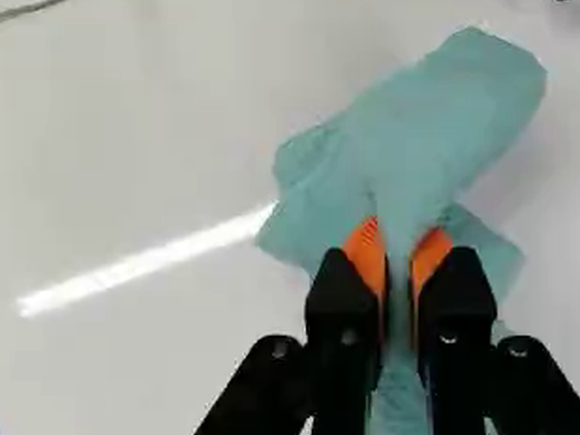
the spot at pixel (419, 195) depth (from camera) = 160 millimeters
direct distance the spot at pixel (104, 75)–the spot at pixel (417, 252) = 334 millimeters
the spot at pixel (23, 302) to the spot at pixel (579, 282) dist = 397 millimeters
